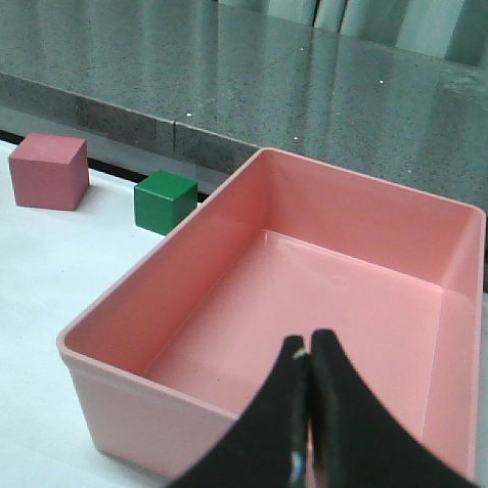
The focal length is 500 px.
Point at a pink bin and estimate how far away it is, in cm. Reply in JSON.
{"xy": [303, 245], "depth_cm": 56.7}
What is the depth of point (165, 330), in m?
0.407
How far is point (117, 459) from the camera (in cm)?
33.6
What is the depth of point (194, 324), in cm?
43.9
